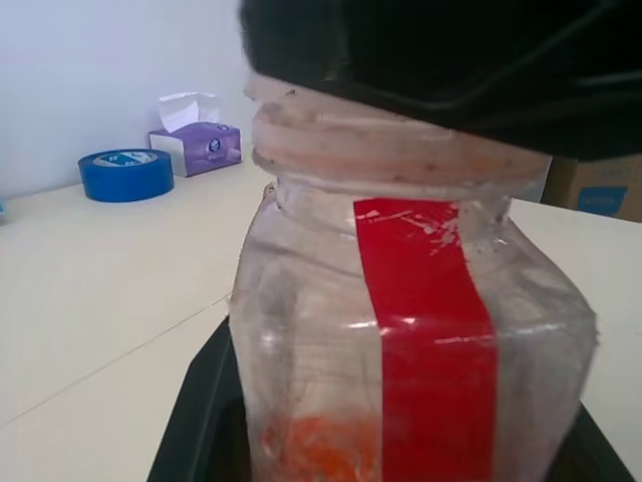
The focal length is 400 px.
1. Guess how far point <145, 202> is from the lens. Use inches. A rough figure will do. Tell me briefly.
About 21 inches from the camera.
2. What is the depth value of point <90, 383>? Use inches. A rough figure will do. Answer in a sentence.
It's roughly 10 inches from the lens.
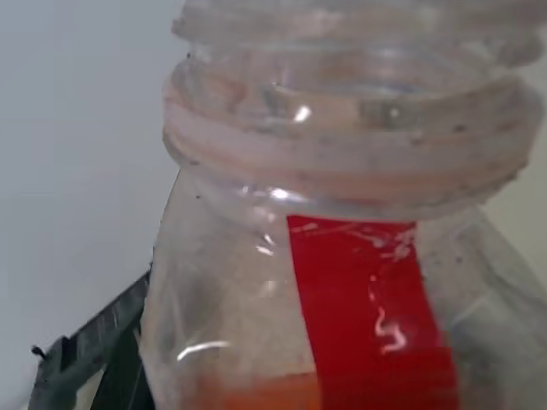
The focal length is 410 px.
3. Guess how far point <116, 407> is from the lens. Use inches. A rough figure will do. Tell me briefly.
About 2 inches from the camera.
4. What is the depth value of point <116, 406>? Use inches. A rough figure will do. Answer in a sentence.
It's roughly 2 inches from the lens.
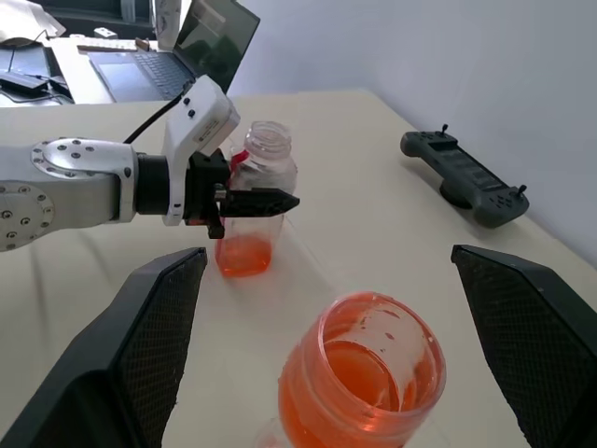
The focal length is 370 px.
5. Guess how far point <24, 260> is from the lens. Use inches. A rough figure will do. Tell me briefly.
About 13 inches from the camera.
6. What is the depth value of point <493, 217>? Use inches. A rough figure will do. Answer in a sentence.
It's roughly 19 inches from the lens.
